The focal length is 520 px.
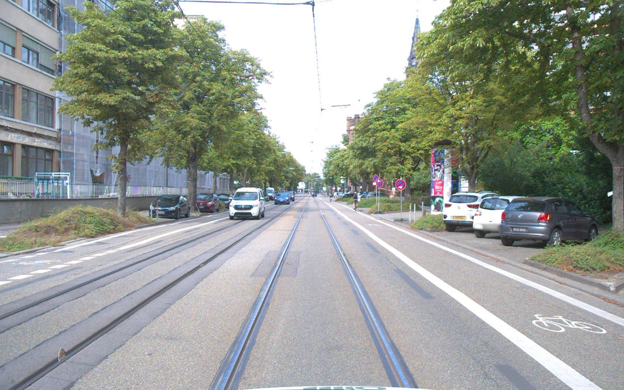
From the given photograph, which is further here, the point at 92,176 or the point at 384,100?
the point at 92,176

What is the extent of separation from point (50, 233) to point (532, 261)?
14.9 metres

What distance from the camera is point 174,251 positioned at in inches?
529

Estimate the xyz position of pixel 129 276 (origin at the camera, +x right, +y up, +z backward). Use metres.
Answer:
(-3.36, -1.45, -9.40)

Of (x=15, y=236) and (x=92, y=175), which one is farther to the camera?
(x=92, y=175)

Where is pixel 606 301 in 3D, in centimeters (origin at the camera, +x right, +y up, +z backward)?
(442, -159, -801)

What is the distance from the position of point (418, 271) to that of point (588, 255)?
11.8 ft

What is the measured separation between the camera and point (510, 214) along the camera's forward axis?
1583cm

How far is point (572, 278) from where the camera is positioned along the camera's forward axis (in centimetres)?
984

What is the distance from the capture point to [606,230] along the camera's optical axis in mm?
13741

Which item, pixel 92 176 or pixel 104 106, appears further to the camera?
pixel 92 176

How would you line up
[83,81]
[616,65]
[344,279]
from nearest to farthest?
[344,279] < [616,65] < [83,81]

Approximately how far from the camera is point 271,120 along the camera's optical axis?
6634 cm

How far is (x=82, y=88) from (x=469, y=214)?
55.9 feet

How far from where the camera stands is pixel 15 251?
14.2 metres

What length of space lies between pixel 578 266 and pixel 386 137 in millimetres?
32512

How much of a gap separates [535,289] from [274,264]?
5.18 meters

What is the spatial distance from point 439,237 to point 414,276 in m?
10.0

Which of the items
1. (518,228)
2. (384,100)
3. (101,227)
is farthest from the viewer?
(384,100)

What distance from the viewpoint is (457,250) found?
14788mm

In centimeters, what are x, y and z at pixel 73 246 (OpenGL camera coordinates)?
(-730, -156, -1575)

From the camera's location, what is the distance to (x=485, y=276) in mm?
10190

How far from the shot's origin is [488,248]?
50.0 feet
